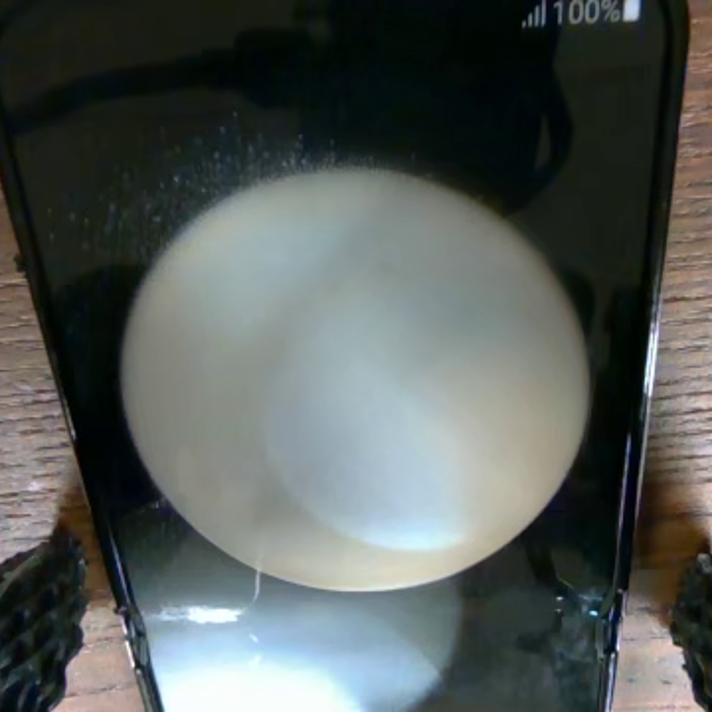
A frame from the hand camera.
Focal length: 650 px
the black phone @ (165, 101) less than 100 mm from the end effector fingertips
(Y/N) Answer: Y
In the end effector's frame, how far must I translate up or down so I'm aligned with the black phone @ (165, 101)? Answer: 66 mm up
